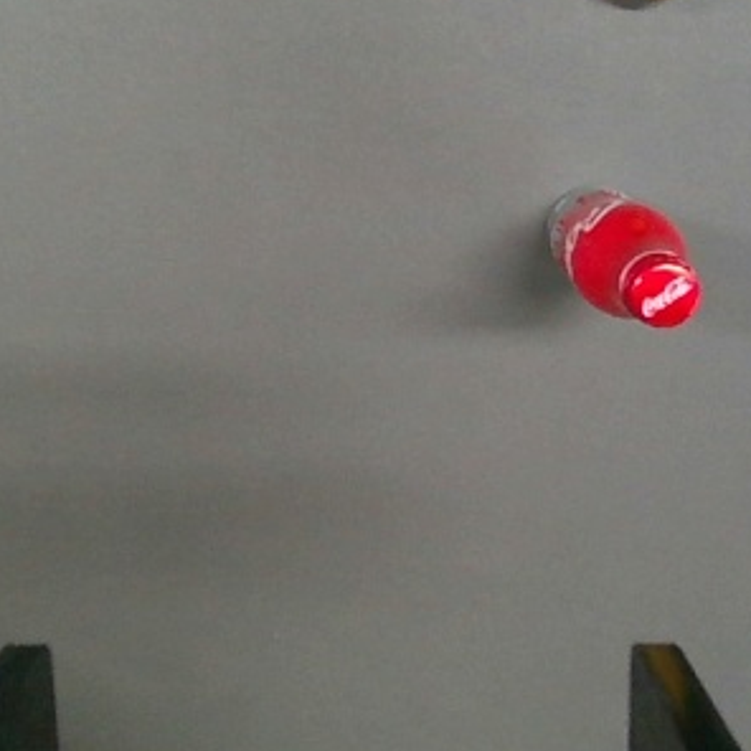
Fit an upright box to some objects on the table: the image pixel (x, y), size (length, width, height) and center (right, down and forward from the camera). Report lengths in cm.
1. red soda bottle: [625, 257], [4.2, 4.0, 18.7], [10.5, -6.4, 45.4] cm

